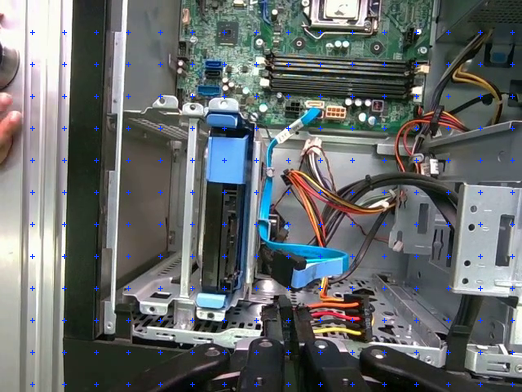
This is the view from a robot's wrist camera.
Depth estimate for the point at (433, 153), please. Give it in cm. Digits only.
28.5
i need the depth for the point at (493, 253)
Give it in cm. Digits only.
17.8
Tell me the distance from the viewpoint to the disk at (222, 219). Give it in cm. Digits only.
19.7
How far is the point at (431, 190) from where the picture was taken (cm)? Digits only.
24.7
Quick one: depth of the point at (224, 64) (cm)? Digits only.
32.8
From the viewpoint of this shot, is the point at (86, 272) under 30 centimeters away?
Yes
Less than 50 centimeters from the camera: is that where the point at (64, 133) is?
Yes
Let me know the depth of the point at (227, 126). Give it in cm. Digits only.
18.5
